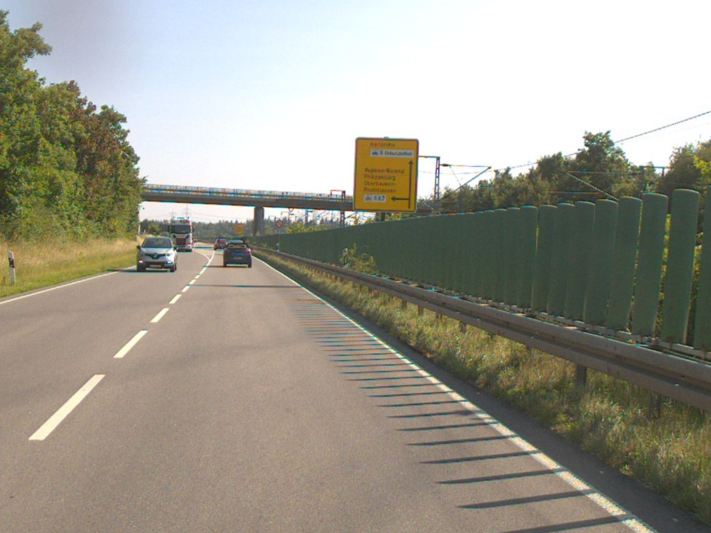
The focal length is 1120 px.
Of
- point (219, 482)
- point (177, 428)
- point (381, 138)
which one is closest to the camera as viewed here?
point (219, 482)

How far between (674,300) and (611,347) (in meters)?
0.69

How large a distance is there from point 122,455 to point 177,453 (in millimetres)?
396

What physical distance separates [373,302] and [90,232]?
55164 mm

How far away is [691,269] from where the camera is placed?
9.34 meters

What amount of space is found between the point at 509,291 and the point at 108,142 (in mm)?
64413

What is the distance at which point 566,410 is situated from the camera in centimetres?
1027

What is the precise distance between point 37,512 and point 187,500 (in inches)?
34.4

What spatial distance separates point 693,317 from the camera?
9.42 m

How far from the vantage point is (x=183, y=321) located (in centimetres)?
2021

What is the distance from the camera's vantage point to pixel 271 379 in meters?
12.4

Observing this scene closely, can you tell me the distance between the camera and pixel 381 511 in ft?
21.3

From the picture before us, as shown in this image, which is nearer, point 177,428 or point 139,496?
point 139,496

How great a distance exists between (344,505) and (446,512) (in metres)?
0.58

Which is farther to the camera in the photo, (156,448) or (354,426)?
(354,426)

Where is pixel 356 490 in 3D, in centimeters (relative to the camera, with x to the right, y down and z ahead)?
(0, 132, 699)

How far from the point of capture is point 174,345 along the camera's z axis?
1592cm

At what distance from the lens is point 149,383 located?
39.1 feet

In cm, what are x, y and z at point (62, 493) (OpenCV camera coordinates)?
(-177, 131, 667)

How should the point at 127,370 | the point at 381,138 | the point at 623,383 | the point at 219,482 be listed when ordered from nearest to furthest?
the point at 219,482 < the point at 623,383 < the point at 127,370 < the point at 381,138

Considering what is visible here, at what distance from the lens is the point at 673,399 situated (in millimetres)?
9724

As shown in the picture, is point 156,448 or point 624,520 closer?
point 624,520

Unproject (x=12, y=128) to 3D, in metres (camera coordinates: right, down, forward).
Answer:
(-13.40, -5.13, 42.75)
